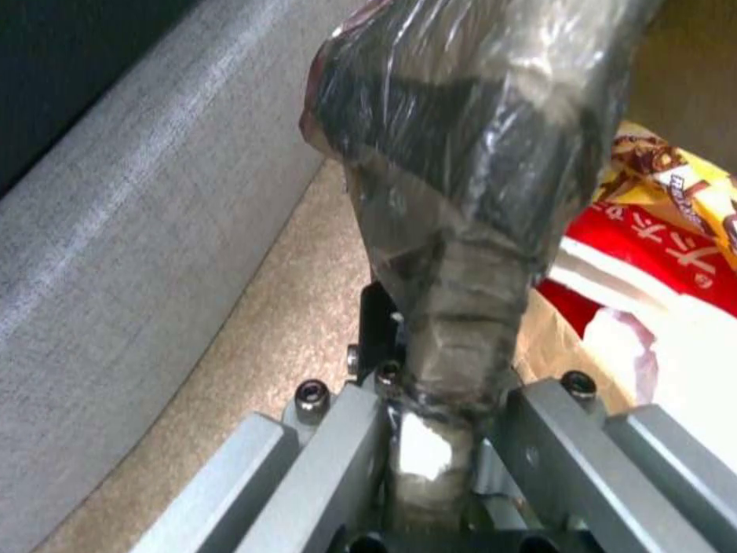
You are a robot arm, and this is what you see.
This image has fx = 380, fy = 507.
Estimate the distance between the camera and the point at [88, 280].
8.6 in or so.

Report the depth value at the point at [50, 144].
It's about 8.2 in away.

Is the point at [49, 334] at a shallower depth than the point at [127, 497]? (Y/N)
Y

